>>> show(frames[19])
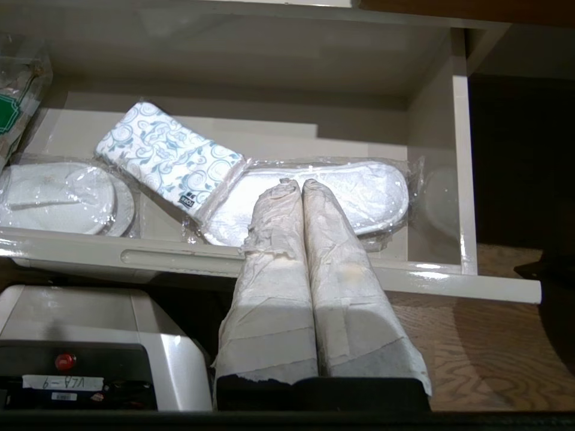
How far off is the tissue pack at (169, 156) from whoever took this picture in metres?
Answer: 0.488
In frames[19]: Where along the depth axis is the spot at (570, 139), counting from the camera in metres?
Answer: 1.025
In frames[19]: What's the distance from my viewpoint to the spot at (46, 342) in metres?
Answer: 0.595
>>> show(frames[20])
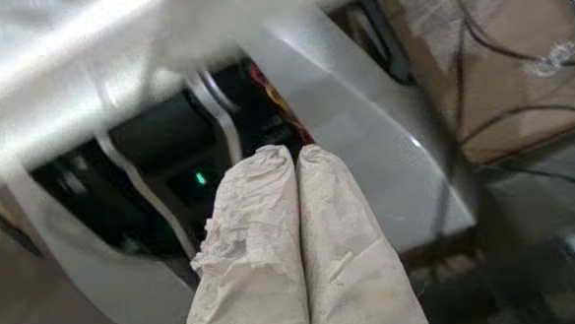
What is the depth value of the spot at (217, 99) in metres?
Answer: 0.749
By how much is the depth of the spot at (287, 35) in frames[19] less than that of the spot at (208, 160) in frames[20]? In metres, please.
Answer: 0.338
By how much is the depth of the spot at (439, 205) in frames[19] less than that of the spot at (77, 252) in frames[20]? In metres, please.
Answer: 0.434
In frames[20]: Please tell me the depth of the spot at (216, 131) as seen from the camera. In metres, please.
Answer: 0.773
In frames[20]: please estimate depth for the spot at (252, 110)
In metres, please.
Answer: 0.763
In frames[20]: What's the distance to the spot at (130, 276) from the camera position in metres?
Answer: 0.891
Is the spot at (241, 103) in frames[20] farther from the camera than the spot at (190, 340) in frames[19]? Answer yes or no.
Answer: yes
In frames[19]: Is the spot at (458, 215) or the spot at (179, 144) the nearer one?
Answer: spot at (458, 215)
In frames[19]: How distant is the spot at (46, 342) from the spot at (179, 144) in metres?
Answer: 0.396
